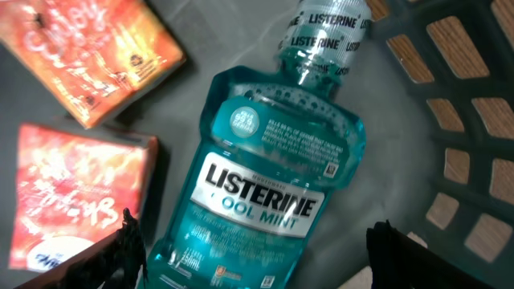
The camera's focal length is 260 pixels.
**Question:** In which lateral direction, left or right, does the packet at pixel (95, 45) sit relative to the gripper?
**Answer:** I'd say left.

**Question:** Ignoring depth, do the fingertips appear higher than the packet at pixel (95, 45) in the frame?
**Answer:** No.

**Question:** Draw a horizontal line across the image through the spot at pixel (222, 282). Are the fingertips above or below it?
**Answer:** In the image, the fingertips are above the spot at pixel (222, 282).

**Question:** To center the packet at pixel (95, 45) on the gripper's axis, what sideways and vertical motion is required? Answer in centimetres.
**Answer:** You'd move 6.3 centimetres left and 6.3 centimetres up.

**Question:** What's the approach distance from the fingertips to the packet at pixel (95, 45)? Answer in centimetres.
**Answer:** Close to 3.7 centimetres.

